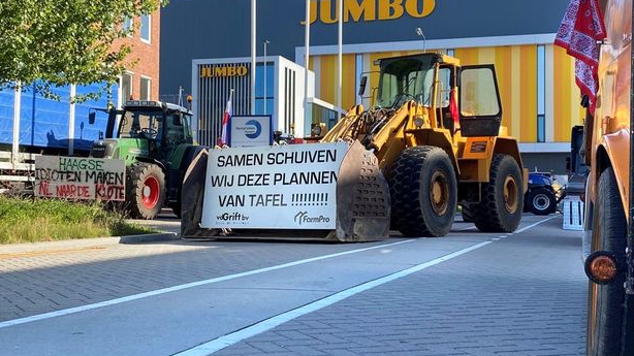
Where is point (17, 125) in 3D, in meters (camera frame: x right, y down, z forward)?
(-7.51, -1.32, 19.80)

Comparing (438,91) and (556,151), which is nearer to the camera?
(438,91)

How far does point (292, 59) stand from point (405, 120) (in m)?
33.9

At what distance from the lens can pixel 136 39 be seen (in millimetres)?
29689

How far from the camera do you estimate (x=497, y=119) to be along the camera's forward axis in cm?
1642

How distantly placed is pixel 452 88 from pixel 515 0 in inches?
1218

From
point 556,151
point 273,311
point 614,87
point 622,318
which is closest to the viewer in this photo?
point 622,318

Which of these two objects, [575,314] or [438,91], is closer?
[575,314]

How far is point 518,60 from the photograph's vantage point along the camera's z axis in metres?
43.5

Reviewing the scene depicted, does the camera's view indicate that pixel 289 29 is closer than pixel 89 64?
No

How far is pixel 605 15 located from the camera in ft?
14.9

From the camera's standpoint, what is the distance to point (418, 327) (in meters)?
5.58

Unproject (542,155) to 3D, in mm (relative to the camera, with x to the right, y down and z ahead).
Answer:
(12174, -1240, 43616)

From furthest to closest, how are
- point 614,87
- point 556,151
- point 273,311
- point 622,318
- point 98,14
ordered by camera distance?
point 556,151 → point 98,14 → point 273,311 → point 614,87 → point 622,318

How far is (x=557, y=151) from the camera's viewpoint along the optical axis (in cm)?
4266

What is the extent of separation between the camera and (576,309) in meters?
6.59

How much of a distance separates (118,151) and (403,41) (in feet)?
100

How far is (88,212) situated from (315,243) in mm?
4030

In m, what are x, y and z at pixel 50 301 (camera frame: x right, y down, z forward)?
(-2.21, 1.02, 6.58)

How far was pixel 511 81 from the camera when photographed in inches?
1721

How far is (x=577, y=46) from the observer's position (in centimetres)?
468

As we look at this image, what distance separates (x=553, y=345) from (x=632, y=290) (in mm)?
2506

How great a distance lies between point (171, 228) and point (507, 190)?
289 inches
